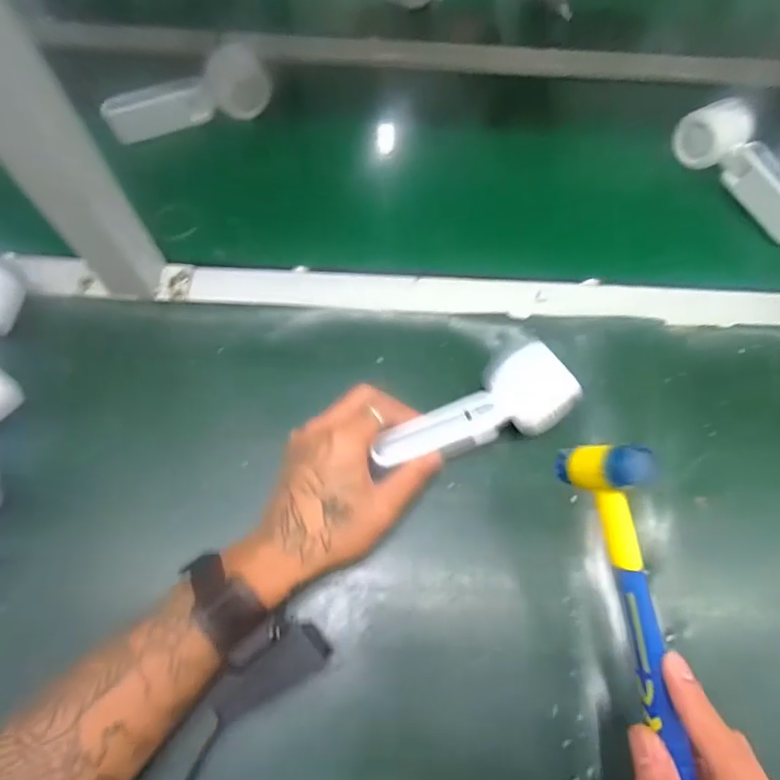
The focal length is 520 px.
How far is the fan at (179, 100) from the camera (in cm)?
53.9
